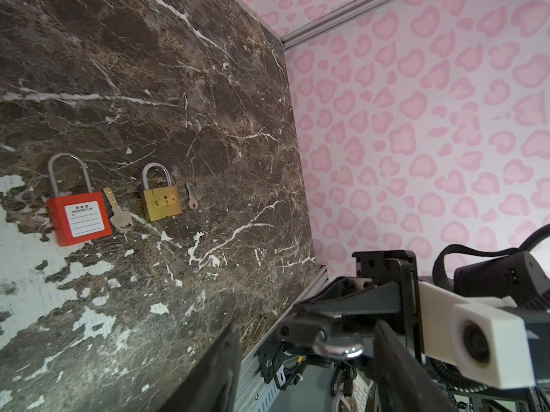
**Question:** Is the claw currently positioned right of the small key at pixel (122,219)?
**Answer:** Yes

**Question:** If the brass lock at pixel (160,200) stays put, does the gripper need to shift left to align with it?
**Answer:** Yes

**Question:** Horizontal centring check: should the red padlock at pixel (77,212) move left or right, with the camera held still?
**Answer:** Right

